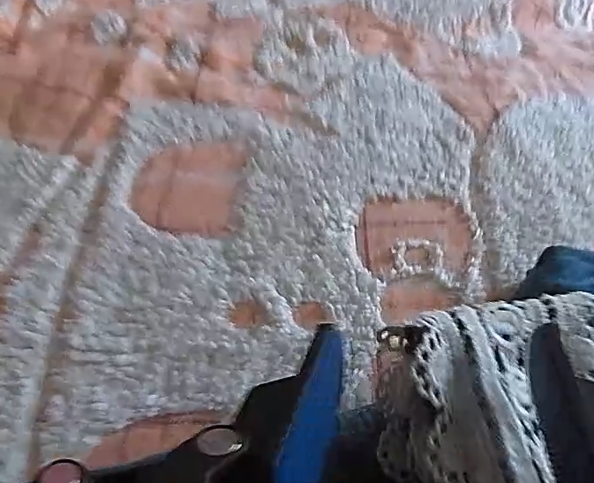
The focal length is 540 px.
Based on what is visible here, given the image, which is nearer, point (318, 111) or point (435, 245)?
point (435, 245)

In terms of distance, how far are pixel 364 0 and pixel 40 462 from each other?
341 mm

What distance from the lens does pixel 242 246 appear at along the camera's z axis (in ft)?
0.659

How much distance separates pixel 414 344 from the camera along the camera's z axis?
0.124 metres

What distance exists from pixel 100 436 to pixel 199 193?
0.104 meters

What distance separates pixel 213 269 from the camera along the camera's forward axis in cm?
19.3

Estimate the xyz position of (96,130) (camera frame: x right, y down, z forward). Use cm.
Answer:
(-9.3, -4.8, 23.3)

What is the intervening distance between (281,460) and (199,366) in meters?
0.095

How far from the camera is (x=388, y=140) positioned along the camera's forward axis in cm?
25.1

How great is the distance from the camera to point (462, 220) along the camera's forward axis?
0.221 m

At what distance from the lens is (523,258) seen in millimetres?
209

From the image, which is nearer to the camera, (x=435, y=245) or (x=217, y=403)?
(x=217, y=403)

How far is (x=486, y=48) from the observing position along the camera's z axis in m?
0.332

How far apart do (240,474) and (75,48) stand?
0.262 meters

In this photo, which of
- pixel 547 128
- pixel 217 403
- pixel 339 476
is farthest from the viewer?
pixel 547 128

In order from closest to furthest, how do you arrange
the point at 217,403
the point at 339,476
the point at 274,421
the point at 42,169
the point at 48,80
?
the point at 274,421 < the point at 339,476 < the point at 217,403 < the point at 42,169 < the point at 48,80

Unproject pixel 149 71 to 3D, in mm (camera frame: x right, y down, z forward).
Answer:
(-77, -83, 259)

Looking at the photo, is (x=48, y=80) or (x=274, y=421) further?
(x=48, y=80)

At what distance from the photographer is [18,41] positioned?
0.270 meters

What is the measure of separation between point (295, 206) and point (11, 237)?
0.382 feet

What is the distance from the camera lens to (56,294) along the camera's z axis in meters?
0.181

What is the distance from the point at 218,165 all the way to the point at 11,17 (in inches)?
7.55

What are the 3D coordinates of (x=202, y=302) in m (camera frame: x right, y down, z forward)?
(-0.033, 0.021, 0.184)
